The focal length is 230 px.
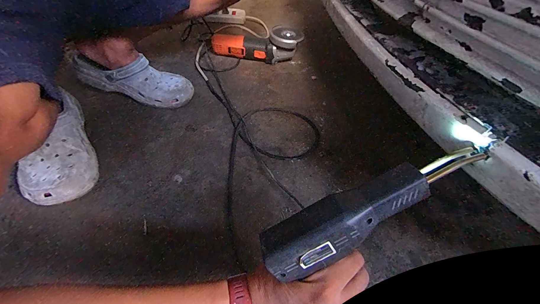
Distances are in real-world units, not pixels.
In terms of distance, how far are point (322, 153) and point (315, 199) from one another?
124 mm

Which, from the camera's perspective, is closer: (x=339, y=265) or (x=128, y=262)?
(x=339, y=265)

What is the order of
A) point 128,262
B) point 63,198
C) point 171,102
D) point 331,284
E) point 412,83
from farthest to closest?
point 171,102, point 63,198, point 128,262, point 412,83, point 331,284

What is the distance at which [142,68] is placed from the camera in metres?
0.555

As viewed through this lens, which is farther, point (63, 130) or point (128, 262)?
point (63, 130)

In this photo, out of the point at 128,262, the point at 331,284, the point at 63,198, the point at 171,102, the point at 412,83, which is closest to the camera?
the point at 331,284

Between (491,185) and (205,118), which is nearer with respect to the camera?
(491,185)

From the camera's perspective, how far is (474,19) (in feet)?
0.701

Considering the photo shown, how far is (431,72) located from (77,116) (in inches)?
25.46

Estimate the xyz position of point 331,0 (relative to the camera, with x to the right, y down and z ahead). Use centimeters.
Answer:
(12.3, -30.3, 46.4)

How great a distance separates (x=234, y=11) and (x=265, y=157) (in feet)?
2.369

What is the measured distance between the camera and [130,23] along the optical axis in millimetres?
383

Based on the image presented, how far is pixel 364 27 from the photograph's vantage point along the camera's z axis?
362 millimetres

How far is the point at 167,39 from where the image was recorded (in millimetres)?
737

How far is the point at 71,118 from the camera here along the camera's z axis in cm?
48.0

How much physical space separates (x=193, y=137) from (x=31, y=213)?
0.317m

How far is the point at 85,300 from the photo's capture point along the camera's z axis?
0.183 meters

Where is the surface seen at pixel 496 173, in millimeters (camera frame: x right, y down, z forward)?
(208, 19, 213)

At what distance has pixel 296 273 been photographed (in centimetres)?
22.5

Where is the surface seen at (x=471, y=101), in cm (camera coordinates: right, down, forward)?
(20.3, -5.1, 23.4)

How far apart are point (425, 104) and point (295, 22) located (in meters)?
0.931

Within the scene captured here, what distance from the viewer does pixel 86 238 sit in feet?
1.263
